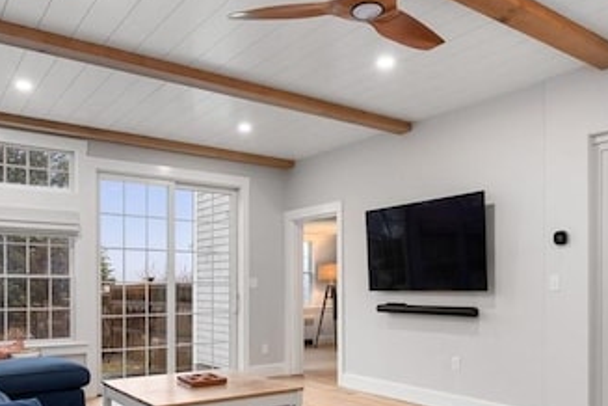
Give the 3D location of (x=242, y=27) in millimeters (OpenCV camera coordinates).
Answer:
(-373, -1026, 3515)

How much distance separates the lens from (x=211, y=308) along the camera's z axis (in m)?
6.65

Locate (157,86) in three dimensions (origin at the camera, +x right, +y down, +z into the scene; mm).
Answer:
(-1153, -881, 4501)

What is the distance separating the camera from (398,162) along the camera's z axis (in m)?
5.70

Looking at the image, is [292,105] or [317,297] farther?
[317,297]

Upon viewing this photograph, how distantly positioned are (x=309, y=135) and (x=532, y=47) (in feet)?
8.37

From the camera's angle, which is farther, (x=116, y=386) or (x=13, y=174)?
(x=13, y=174)

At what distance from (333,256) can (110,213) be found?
5.96 metres

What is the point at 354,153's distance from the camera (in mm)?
6258

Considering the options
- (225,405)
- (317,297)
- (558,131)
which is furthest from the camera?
(317,297)

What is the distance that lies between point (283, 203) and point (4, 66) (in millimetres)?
3744

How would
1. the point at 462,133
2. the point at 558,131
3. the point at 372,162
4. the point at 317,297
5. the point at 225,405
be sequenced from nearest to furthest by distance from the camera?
the point at 225,405 → the point at 558,131 → the point at 462,133 → the point at 372,162 → the point at 317,297

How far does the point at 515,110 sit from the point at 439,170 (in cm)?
87

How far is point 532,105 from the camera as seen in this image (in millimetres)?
4537

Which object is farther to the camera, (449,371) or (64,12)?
(449,371)

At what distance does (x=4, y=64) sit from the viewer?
13.2ft

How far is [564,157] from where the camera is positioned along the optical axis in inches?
168

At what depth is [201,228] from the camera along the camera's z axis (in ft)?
22.0

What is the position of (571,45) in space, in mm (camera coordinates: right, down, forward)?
(1628, -930, 3627)

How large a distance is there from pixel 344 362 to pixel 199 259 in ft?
6.89

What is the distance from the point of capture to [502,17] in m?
3.18

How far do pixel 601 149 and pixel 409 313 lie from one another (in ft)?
7.02

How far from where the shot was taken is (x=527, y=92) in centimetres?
458
